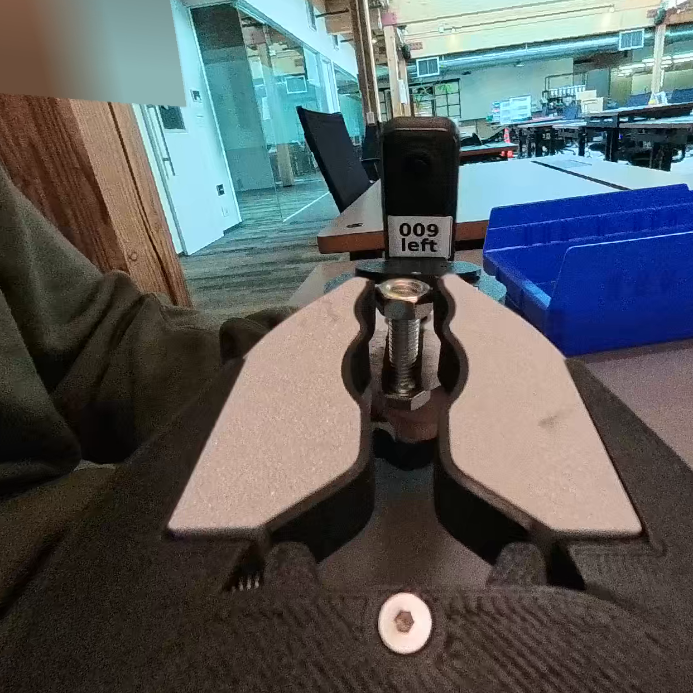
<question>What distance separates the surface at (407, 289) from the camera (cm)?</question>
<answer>About 14.0 centimeters.</answer>
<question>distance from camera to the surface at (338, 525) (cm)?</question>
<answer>About 7.6 centimeters.</answer>
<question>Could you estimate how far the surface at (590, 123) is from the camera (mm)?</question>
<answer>About 3925 millimeters.</answer>
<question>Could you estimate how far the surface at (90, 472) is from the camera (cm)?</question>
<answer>About 34.3 centimeters.</answer>
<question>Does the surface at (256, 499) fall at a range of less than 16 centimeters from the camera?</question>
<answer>Yep.</answer>
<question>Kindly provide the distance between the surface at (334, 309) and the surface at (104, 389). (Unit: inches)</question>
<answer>About 12.3 inches.</answer>
